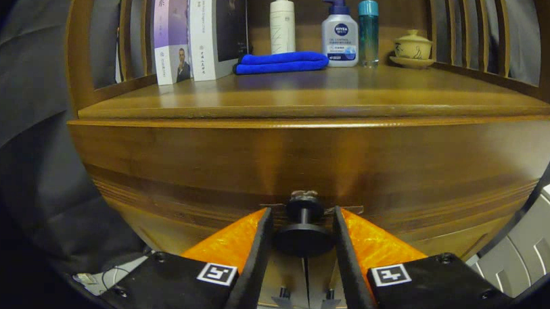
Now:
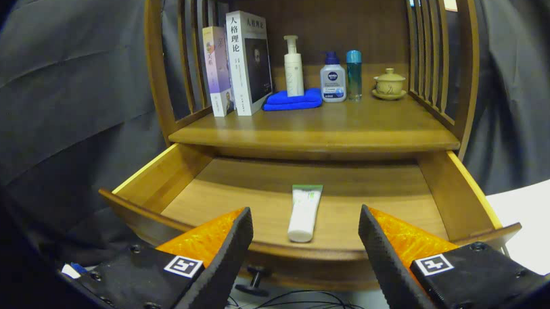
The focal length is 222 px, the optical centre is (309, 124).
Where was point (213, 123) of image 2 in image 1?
[155, 92]
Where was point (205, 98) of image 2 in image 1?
[149, 58]
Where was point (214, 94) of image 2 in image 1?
[161, 50]
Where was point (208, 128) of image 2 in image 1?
[145, 97]
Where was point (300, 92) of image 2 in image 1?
[291, 50]
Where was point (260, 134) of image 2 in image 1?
[227, 98]
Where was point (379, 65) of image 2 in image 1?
[395, 28]
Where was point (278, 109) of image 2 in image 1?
[259, 71]
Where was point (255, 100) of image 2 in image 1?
[223, 59]
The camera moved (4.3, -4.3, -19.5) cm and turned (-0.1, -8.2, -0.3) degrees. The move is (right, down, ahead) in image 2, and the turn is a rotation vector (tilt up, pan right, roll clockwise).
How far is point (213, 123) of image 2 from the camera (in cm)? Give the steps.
Same point in image 1: (155, 92)
Lens distortion: too large to triangulate
Depth by eye ≈ 43.7 cm
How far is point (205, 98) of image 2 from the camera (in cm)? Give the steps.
Same point in image 1: (149, 58)
Lens distortion: too large to triangulate
Depth by eye ≈ 50.6 cm
